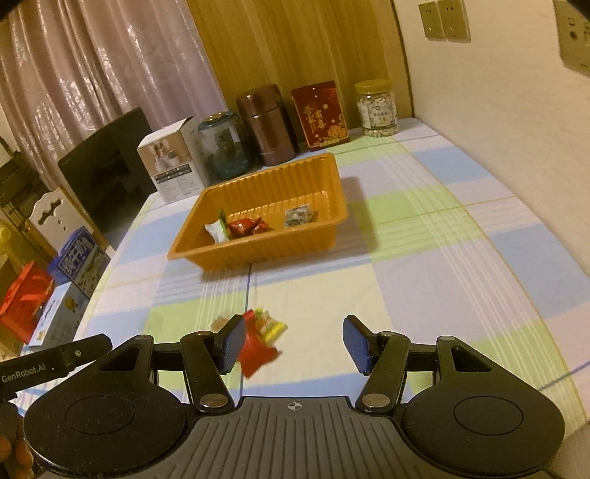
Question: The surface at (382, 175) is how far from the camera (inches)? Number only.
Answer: 19.7

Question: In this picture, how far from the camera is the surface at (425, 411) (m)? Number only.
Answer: 0.050

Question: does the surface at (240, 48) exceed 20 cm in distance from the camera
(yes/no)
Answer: yes

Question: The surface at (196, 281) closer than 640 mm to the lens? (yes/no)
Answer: yes

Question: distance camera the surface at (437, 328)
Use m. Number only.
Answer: 0.260

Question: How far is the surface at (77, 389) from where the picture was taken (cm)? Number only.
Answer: 4.8

